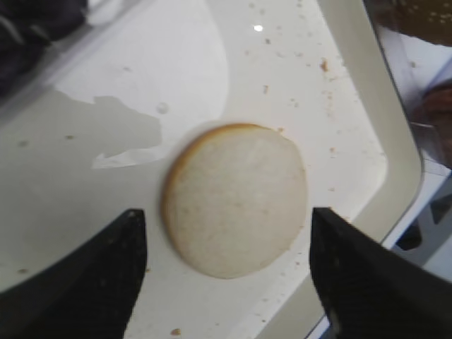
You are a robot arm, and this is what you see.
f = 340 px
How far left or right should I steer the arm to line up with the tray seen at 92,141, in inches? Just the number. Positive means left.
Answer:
2.5
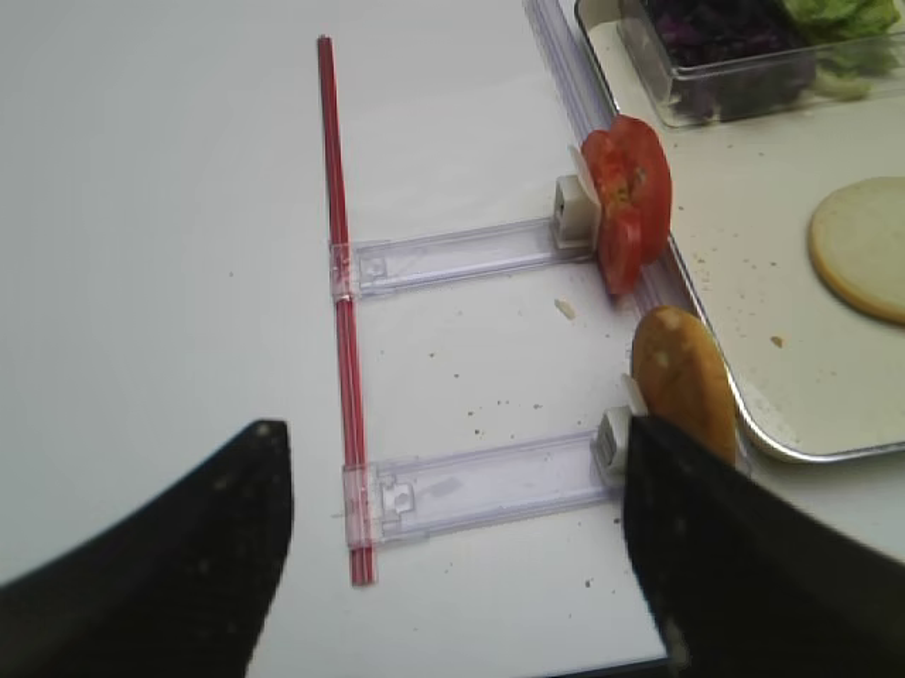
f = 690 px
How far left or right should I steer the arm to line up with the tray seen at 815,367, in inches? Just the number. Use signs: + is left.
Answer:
-7.2
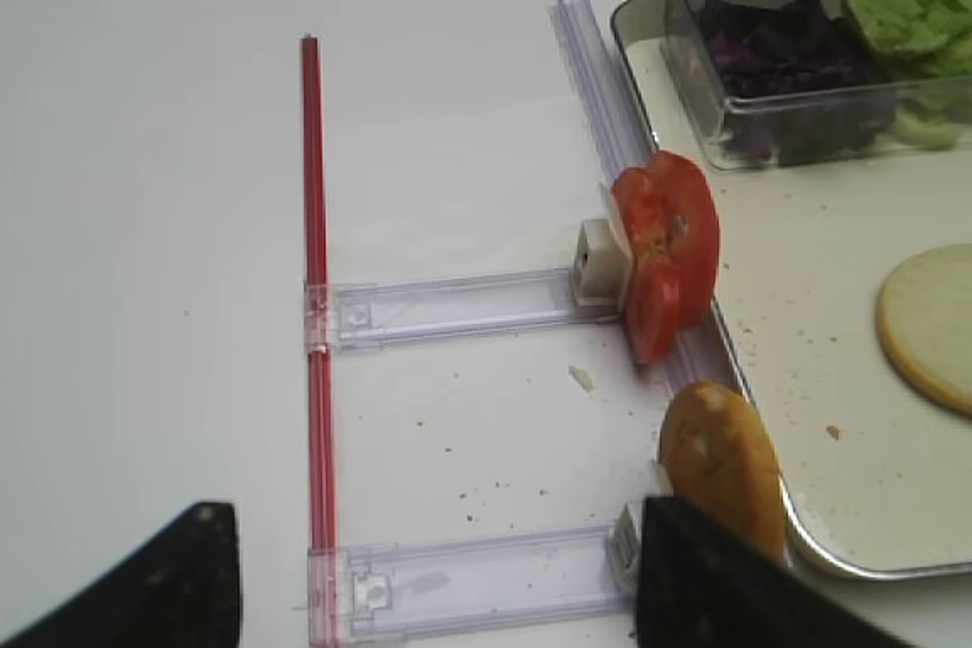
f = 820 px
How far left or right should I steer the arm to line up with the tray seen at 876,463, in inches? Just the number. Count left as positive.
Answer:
-7.4
